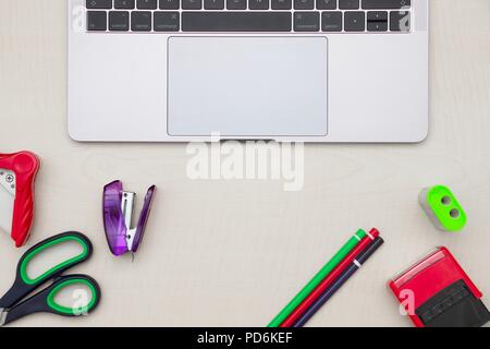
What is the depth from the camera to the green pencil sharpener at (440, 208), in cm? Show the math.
Edge pixels: (428, 186), (459, 231)
Real span across the view ≈ 6.4 cm
Apparent span = √((459 − 428)² + (231 − 186)²) = 55 px
Focal length ≈ 460 px
Distance = focal length × real span ÷ apparent span = 460 × 6.4 ÷ 55 = 53.5 cm
